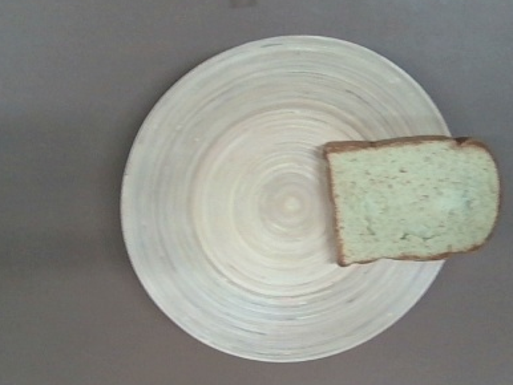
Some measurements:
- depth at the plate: 48.6 centimetres.
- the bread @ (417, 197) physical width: 13.8 centimetres.
